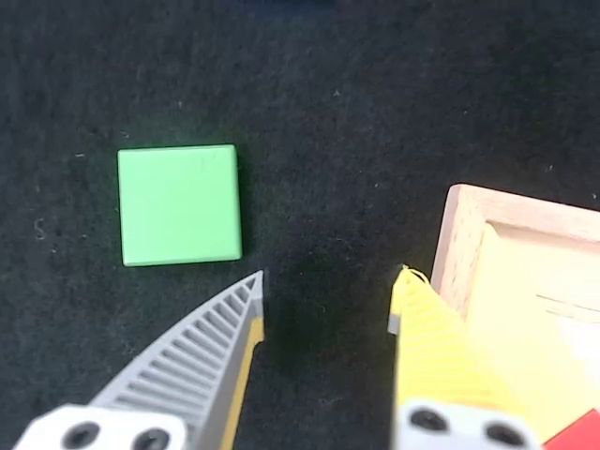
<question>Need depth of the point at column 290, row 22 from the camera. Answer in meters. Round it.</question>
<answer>About 0.14 meters.</answer>
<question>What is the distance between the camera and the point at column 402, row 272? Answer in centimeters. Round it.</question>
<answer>About 14 centimeters.</answer>
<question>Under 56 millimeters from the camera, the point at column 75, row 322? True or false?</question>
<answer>False.</answer>
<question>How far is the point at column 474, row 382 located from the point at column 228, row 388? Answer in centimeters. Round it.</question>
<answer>About 5 centimeters.</answer>
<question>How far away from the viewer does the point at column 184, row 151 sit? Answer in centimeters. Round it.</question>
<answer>About 13 centimeters.</answer>
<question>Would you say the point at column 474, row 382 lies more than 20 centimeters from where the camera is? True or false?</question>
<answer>False.</answer>
